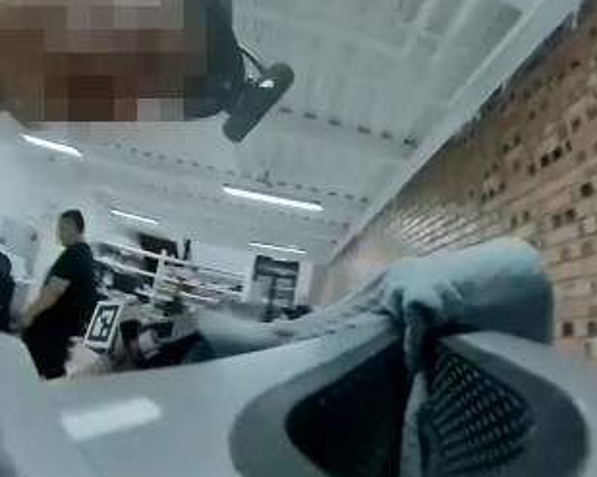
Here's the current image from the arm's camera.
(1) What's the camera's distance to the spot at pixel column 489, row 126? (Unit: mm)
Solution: It's about 1214 mm away.
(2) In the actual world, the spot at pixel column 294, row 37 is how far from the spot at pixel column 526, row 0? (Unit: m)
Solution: It's about 1.523 m.
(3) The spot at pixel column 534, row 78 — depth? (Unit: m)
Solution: 0.862 m from the camera.
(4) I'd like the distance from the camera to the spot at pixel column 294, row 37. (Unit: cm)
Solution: The depth is 180.4 cm.
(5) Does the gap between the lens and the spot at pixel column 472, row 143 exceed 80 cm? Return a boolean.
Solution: true
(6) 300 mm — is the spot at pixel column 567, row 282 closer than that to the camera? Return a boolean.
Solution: false
